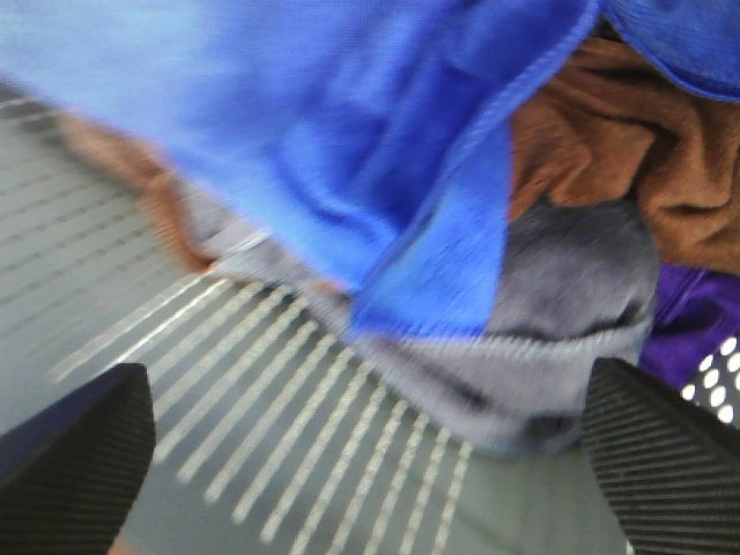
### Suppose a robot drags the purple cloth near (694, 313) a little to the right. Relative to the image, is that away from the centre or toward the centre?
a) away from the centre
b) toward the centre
a) away from the centre

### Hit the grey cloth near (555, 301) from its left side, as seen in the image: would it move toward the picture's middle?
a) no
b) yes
a) no

